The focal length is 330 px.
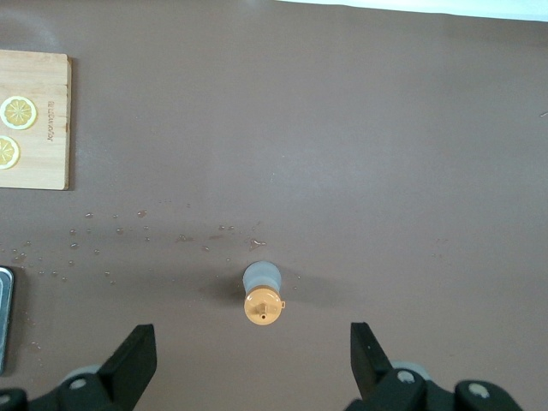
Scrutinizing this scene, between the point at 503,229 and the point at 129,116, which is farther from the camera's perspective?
the point at 503,229

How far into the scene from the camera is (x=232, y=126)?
61.3 centimetres

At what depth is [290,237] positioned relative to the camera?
0.63 m

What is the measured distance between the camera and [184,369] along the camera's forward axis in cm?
62.5

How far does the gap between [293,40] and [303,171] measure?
0.800 ft

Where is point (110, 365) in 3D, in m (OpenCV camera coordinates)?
(-0.058, 0.056, 0.115)

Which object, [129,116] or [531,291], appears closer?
[129,116]

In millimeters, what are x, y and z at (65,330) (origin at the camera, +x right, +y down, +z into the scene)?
(-392, 231, 611)

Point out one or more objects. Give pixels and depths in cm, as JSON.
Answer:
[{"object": "bottle", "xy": [263, 295], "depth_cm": 46.6}]

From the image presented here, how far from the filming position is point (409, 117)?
62.8 cm

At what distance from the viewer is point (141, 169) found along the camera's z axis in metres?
0.61

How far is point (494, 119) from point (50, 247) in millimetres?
874

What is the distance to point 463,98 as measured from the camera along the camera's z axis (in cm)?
63.1

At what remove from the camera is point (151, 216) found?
2.007 ft

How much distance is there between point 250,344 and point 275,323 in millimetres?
63

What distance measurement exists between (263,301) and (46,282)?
43.0cm

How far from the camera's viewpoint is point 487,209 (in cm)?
64.1
